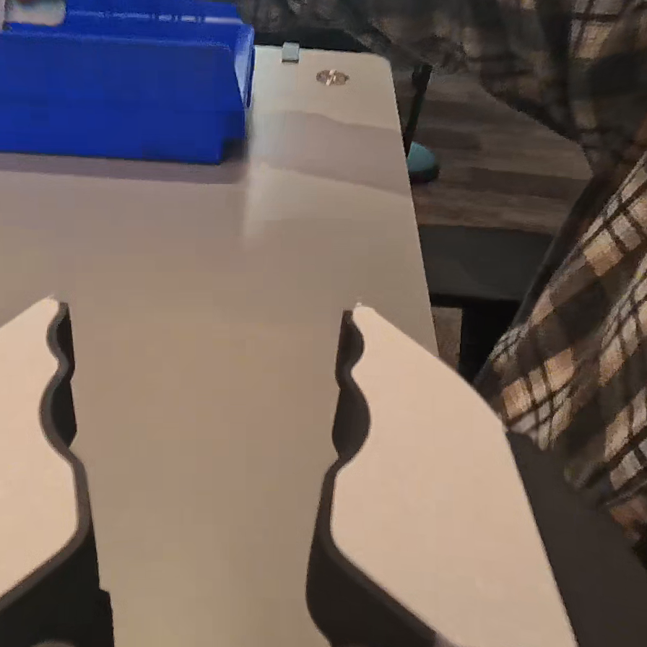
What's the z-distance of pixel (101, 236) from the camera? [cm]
~40.4 cm
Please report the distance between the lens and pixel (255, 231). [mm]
~434 mm
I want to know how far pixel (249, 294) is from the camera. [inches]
~15.1 in
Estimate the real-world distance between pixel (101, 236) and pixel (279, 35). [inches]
~47.8 in
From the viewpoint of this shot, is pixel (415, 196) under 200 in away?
yep
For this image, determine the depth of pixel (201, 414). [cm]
~30.8 cm
